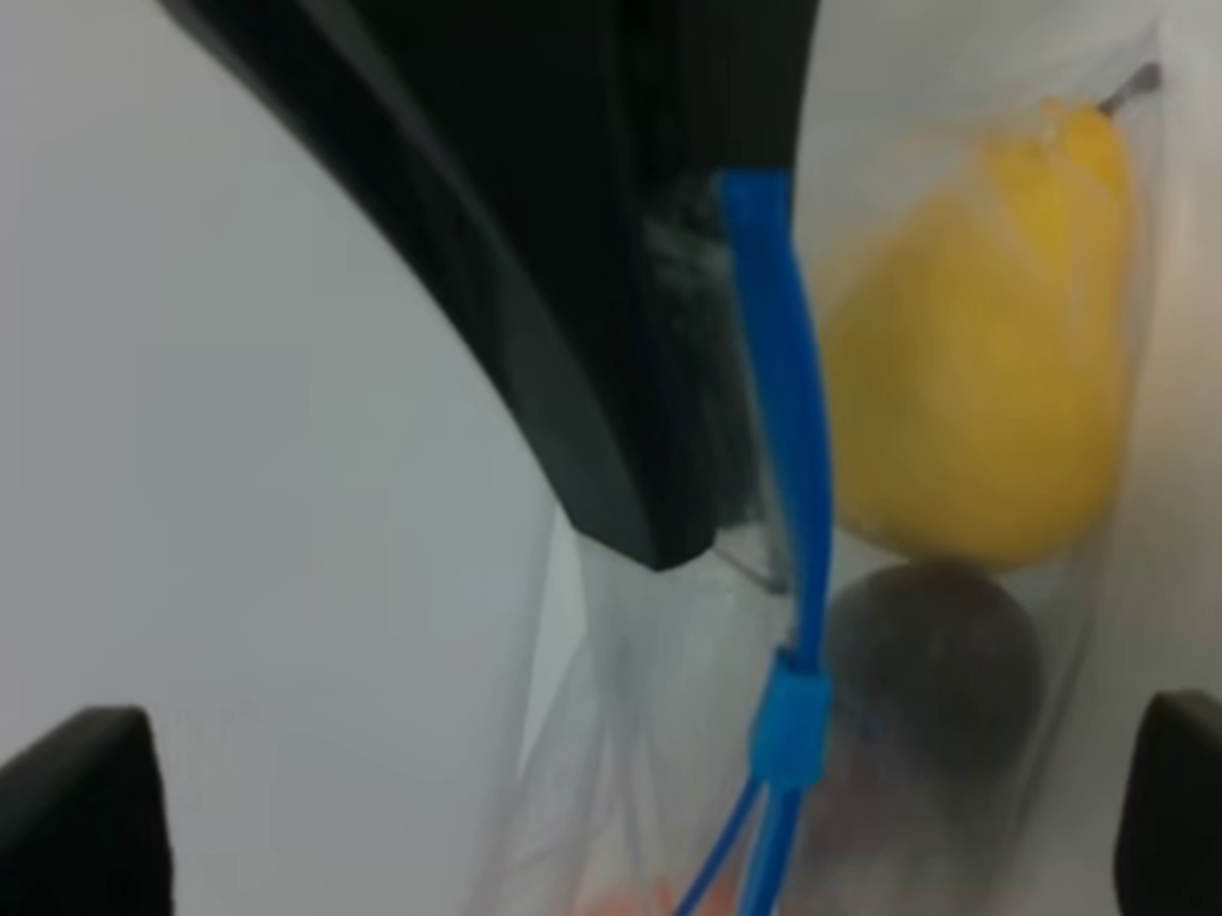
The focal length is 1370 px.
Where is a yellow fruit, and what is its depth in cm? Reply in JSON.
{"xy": [998, 366], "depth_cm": 21.3}
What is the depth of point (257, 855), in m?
0.454
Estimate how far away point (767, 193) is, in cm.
11.2
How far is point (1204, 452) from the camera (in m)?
0.249
